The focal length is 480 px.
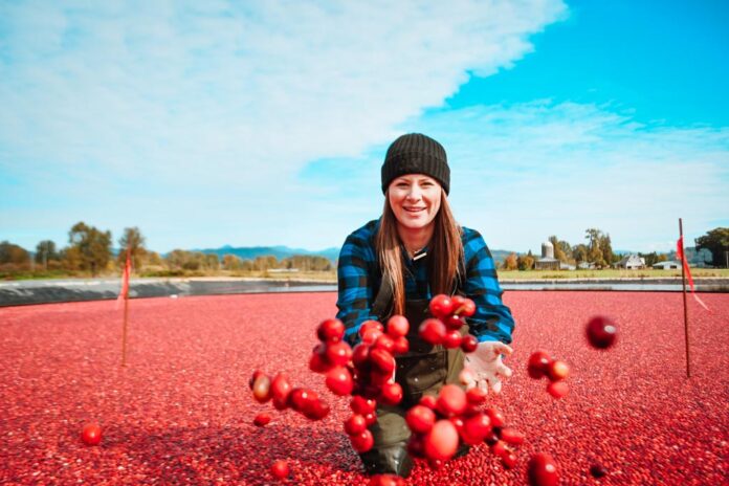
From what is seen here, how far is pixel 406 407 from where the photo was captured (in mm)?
3543

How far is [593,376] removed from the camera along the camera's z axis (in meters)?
6.71

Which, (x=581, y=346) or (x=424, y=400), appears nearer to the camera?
(x=424, y=400)

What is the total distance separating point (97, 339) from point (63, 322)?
502 cm

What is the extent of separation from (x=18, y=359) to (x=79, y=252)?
55613 millimetres

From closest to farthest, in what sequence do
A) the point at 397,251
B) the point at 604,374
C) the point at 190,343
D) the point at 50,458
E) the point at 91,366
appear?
the point at 397,251, the point at 50,458, the point at 604,374, the point at 91,366, the point at 190,343

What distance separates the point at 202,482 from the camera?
344cm

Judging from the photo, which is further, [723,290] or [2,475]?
[723,290]

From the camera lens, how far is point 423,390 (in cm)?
342

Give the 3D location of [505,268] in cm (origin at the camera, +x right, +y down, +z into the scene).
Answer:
(1712, 312, 5809)

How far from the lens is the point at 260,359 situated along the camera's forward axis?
340 inches

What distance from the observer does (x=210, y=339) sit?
11086 millimetres

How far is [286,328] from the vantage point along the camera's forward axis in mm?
12805

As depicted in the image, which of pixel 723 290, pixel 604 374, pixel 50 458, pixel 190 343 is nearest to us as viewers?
pixel 50 458

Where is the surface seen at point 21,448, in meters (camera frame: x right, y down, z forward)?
(-3.06, 1.83, 4.26)

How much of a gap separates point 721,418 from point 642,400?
78cm

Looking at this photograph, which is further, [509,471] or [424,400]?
[509,471]

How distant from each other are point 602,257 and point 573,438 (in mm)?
42825

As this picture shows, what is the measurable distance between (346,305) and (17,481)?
284 cm

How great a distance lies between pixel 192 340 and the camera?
36.1ft

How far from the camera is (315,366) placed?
6.32ft

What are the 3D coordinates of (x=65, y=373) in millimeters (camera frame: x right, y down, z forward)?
(-4821, 2102, 7707)

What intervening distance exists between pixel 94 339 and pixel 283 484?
9933 mm
